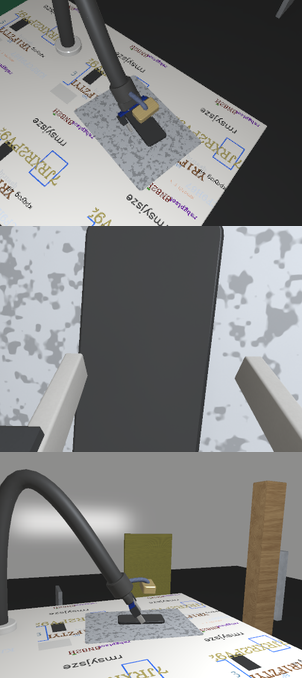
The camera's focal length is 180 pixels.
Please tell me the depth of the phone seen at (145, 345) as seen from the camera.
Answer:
9.3 cm.
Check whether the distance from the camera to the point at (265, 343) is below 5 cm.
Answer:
Nope.
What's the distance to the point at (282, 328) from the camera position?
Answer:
9.4 cm.
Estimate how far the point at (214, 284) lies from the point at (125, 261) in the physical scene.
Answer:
4.5 cm.
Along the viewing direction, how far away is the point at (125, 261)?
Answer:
9.2 cm.
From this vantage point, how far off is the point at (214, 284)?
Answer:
8.8 cm.
